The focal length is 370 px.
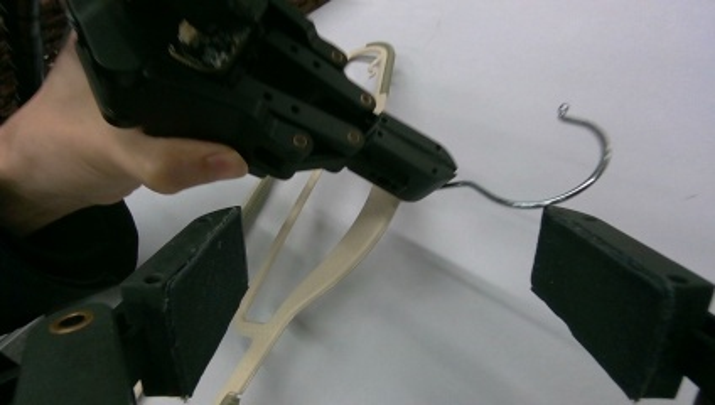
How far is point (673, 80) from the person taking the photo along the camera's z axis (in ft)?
0.77

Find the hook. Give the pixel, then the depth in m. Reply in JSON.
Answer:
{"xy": [592, 179], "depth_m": 0.202}

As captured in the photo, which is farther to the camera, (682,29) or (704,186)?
(682,29)

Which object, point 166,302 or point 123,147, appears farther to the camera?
point 123,147

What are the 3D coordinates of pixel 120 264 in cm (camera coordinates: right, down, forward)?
(-13.7, 3.6, 21.2)

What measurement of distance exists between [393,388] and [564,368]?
7.0 centimetres

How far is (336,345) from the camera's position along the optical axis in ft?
0.58

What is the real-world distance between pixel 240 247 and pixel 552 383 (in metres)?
0.13

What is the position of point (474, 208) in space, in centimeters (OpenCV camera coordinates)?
(6.7, 0.4, 21.0)

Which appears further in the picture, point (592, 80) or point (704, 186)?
point (592, 80)

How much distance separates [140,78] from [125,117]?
0.02 meters

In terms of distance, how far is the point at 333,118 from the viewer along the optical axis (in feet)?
0.43

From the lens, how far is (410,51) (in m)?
0.34

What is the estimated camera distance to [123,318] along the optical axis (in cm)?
6.2

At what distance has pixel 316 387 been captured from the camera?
0.16m

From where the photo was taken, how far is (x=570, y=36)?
0.29m

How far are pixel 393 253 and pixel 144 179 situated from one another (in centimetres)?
12.7

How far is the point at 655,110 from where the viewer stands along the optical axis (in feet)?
0.73
